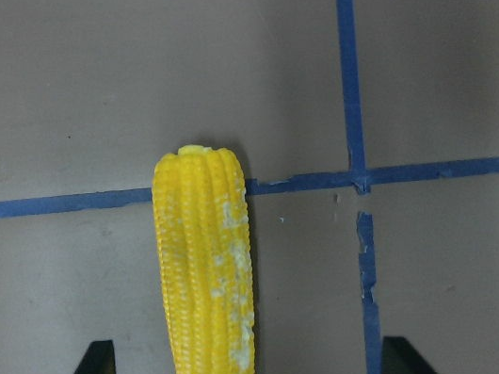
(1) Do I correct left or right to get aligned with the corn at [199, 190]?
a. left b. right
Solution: a
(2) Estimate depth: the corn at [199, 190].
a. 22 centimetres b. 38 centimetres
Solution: a
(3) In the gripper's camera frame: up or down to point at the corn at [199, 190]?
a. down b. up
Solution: b
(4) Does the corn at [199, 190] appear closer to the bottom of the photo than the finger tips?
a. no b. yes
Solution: a
